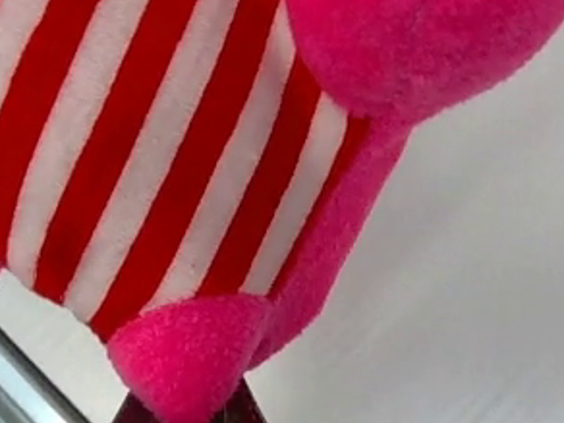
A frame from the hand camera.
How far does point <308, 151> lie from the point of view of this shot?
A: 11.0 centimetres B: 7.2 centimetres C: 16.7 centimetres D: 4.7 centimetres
A
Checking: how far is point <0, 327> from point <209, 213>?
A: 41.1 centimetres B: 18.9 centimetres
B
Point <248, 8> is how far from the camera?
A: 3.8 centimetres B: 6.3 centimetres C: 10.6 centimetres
C
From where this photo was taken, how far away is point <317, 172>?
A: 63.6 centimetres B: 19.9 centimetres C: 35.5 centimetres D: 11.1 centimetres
D
